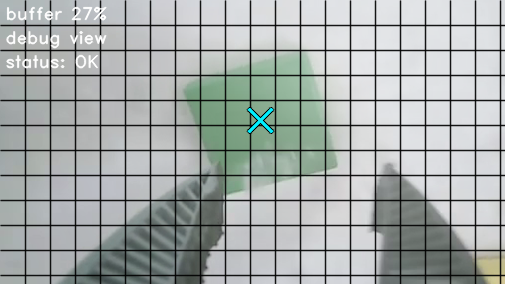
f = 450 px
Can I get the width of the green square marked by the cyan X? The width across the green square marked by the cyan X works out to 1.4 in.
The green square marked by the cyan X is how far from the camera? The range from the camera to the green square marked by the cyan X is 5.0 in.
